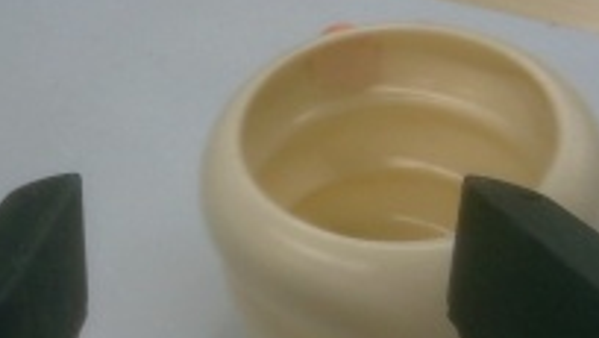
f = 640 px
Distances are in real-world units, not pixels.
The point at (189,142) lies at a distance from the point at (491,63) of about 7 inches.
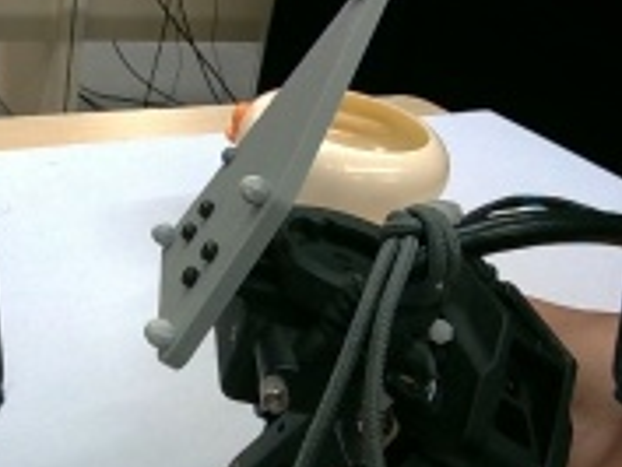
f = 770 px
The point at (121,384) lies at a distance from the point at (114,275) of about 3 inches.
